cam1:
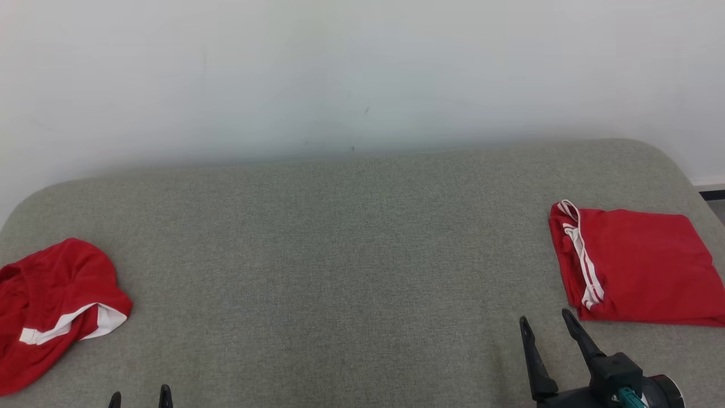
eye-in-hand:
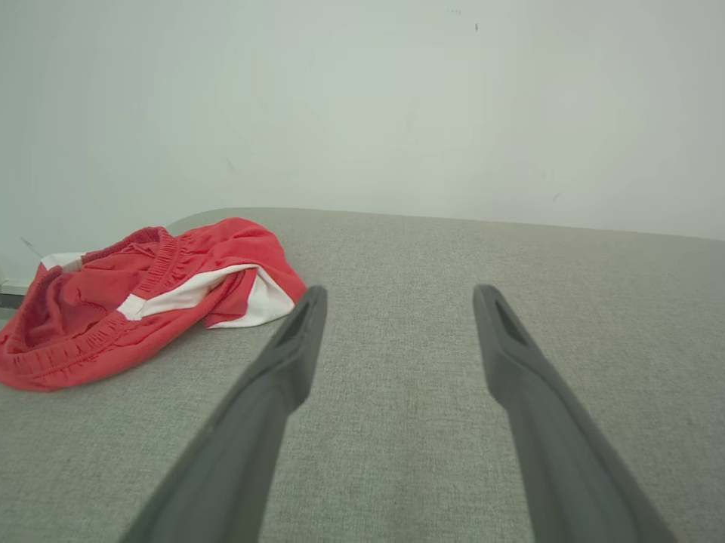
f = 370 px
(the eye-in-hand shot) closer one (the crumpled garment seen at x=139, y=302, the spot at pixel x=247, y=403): the spot at pixel x=247, y=403
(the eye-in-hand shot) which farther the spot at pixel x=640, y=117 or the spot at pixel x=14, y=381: the spot at pixel x=640, y=117
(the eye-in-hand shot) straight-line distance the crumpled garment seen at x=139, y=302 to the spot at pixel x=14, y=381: 9 cm
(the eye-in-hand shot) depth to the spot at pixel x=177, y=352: 27 cm
